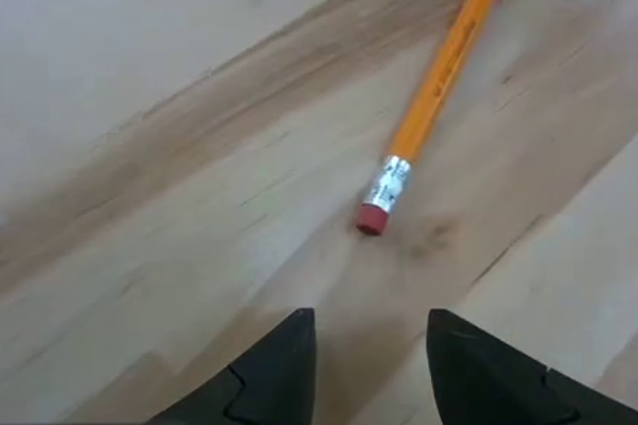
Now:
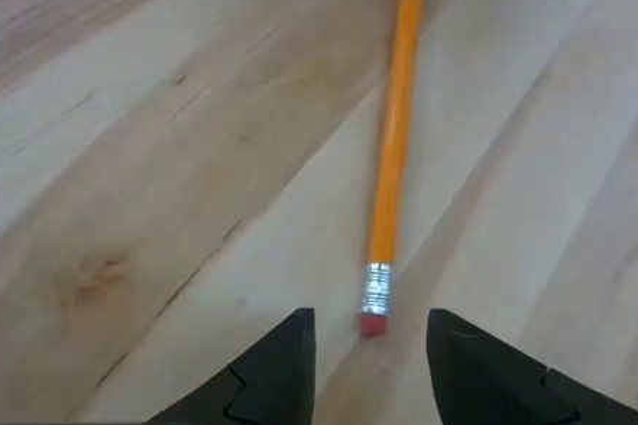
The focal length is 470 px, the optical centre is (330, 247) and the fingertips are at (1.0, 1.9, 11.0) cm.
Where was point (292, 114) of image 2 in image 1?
[593, 124]
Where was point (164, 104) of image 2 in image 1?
[492, 98]
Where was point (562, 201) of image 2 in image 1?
out of view
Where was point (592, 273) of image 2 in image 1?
out of view
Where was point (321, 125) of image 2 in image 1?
[616, 137]
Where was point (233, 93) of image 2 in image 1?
[547, 96]
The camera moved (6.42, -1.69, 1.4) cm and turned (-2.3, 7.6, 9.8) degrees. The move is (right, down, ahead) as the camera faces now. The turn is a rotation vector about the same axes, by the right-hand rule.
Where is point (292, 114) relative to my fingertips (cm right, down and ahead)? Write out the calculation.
Match in image 1: (593, 124)
Lens distortion: small
Corrected for the turn = (593, 124) rotated by (2.3, -7.6, -9.8) degrees = (495, 76)
Parallax in x = 495 - 292 = 203 px
Pixels from centre = 495 - 330 = 165 px
Depth = (focal length * move right - pixels from centre * move ahead) / parallax = (470 * 6.42 - 165 * 1.4) / 203 = (3017.4 - 231) / 203 = 2786.4 / 203 = 13.7 cm
Right of the camera = (x - centre x) * depth / focal length = (292 - 330) * 13.7 / 470 = -1.1 cm
Down from the camera = (y - centre y) * depth / focal length = (114 - 247) * 13.7 / 470 = -3.9 cm
From the fingertips = (right, down, depth) - fingertips = (-1.1, -3.9, 13.7) - (1.0, 1.9, 11.0) = (-2.1, -5.8, 2.7) cm
Between the fingers? no
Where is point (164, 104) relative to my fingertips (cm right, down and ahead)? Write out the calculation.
Match in image 1: (492, 98)
Lens distortion: small
Corrected for the turn = (492, 98) rotated by (2.3, -7.6, -9.8) degrees = (399, 62)
Parallax in x = 399 - 164 = 235 px
Pixels from centre = 399 - 330 = 69 px
Depth = (focal length * move right - pixels from centre * move ahead) / parallax = (470 * 6.42 - 69 * 1.4) / 235 = (3017.4 - 96.6) / 235 = 2920.8 / 235 = 12.4 cm
Right of the camera = (x - centre x) * depth / focal length = (164 - 330) * 12.4 / 470 = -4.4 cm
Down from the camera = (y - centre y) * depth / focal length = (104 - 247) * 12.4 / 470 = -3.8 cm
From the fingertips = (right, down, depth) - fingertips = (-4.4, -3.8, 12.4) - (1.0, 1.9, 11.0) = (-5.4, -5.7, 1.4) cm
Between the fingers? no
